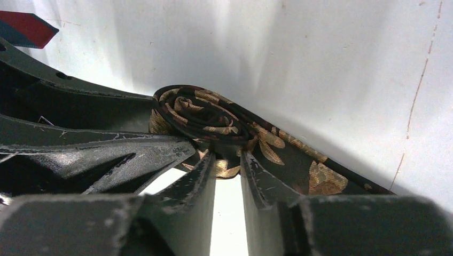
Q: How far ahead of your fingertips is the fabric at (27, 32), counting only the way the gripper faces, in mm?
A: 122 millimetres
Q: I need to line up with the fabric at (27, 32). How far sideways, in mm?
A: left 186 millimetres
